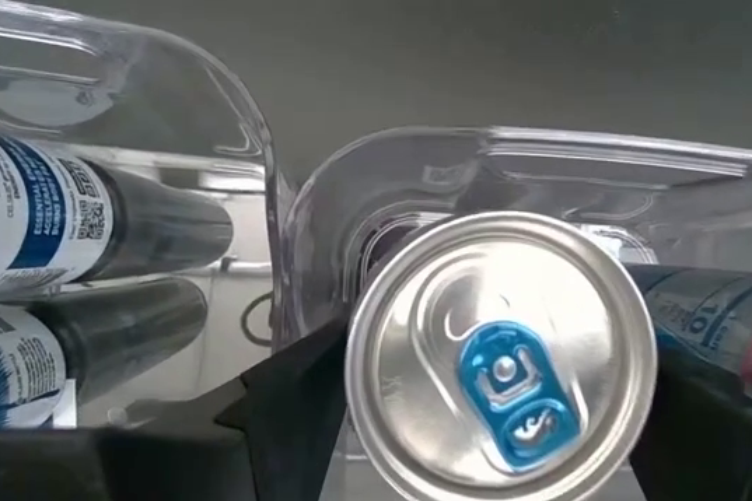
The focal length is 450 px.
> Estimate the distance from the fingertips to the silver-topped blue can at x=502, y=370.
3.3 cm
